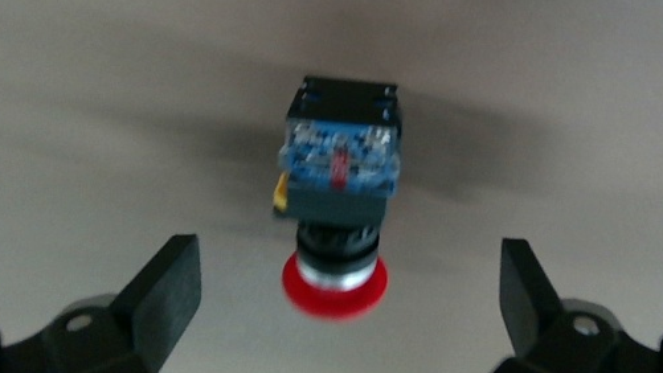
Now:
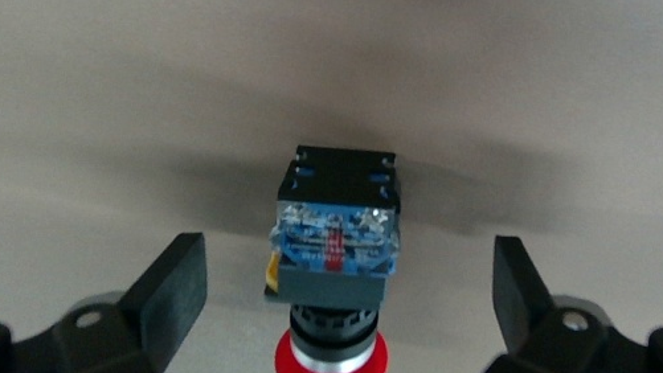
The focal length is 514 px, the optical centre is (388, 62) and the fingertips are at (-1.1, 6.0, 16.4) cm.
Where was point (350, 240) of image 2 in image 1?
[354, 159]
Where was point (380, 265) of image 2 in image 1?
[381, 184]
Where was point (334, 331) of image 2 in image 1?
[338, 247]
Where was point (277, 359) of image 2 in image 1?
[284, 276]
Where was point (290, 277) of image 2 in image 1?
[297, 195]
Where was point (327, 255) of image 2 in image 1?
[332, 174]
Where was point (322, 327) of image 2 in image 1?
[326, 243]
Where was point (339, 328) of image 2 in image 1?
[342, 245]
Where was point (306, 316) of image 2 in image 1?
[311, 234]
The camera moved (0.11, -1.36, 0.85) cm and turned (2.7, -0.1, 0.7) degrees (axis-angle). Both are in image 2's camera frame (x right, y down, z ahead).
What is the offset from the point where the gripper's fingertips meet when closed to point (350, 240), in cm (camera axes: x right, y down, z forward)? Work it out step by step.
Same point in image 1: (354, 159)
Lens distortion: small
With the camera's turn undone = (354, 159) rotated by (-2.7, 0.1, -0.7) degrees = (356, 185)
Disparity in y = 185 - 240 = -55 px
Pixels from centre = 185 - 62 = 123 px
Depth = (focal length * move down - pixels from centre * move ahead) / disparity = (514 * (-1.36) - 123 * 0.85) / (-55) = (-699.04 - 104.55) / (-55) = -803.59 / (-55) = 14.6 cm
Right of the camera = (x - centre x) * depth / focal length = (350 - 388) * 14.6 / 514 = -1.1 cm
Down from the camera = (y - centre y) * depth / focal length = (240 - 62) * 14.6 / 514 = 5.1 cm
Offset = (right, down, depth) - fingertips = (-1.1, 5.1, 14.6) - (-1.1, 6.0, 16.4) = (0.0, -0.9, -1.8) cm
Would closing now pinch that exact spot? maybe
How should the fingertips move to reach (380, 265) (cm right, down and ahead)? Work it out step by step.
Same point in image 1: (381, 184)
Lens distortion: small
With the camera's turn undone = (381, 184) rotated by (-2.7, 0.1, -0.7) degrees = (383, 210)
Disparity in y = 210 - 265 = -55 px
Pixels from centre = 210 - 62 = 148 px
Depth = (focal length * move down - pixels from centre * move ahead) / disparity = (514 * (-1.36) - 148 * 0.85) / (-55) = (-699.04 - 125.8) / (-55) = -824.84 / (-55) = 15.0 cm
Right of the camera = (x - centre x) * depth / focal length = (380 - 388) * 15.0 / 514 = -0.2 cm
Down from the camera = (y - centre y) * depth / focal length = (265 - 62) * 15.0 / 514 = 5.9 cm
Offset = (right, down, depth) - fingertips = (-0.2, 5.9, 15.0) - (-1.1, 6.0, 16.4) = (0.9, -0.1, -1.4) cm
Would closing now pinch that exact spot? yes
